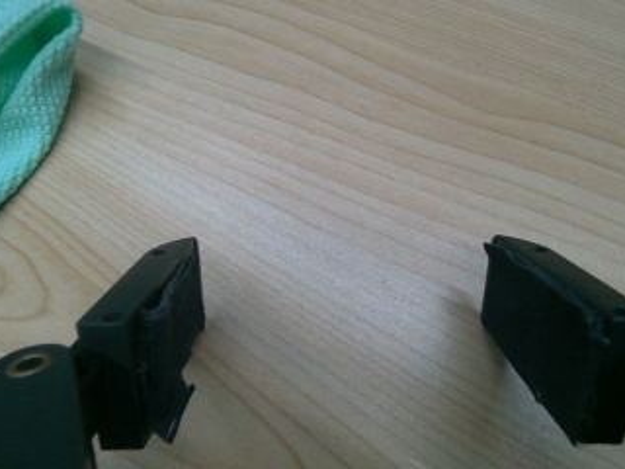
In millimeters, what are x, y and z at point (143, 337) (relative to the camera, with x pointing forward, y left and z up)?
(64, 26, -15)

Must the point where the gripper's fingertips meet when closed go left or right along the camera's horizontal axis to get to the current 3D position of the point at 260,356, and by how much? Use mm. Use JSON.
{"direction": "left", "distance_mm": 20}

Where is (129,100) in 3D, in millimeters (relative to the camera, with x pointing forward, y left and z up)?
(143, 62, 45)

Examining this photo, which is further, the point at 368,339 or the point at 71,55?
the point at 71,55

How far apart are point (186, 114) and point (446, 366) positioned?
0.11 m

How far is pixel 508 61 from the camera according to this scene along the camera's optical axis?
0.15 m

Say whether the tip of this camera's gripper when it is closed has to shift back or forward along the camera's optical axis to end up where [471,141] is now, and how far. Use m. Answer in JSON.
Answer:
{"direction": "forward", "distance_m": 0.022}

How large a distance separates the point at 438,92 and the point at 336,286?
0.263 ft

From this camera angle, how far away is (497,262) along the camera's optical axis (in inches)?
3.33

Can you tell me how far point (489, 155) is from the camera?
0.432 feet

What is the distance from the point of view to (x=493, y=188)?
125 mm

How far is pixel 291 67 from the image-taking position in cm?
15.1

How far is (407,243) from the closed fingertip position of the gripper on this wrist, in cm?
1.9

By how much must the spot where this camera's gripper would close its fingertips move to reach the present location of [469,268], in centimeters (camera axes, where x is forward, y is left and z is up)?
(0.0, -3.4, -0.3)

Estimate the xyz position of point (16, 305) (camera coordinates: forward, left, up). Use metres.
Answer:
(0.107, 0.075, -0.018)

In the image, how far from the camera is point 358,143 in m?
0.13

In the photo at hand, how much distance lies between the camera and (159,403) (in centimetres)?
6.6

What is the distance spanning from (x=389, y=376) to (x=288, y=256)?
3.9cm

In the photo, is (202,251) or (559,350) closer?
(559,350)

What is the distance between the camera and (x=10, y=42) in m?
0.12

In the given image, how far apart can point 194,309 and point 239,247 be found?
1.33 inches

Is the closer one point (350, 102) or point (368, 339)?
point (368, 339)

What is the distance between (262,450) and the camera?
9.1 cm

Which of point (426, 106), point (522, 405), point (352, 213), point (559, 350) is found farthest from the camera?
point (426, 106)

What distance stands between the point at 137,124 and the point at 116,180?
0.02m

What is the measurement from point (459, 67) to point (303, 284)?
0.328 ft

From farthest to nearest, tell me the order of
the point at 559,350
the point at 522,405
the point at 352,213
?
the point at 352,213, the point at 522,405, the point at 559,350
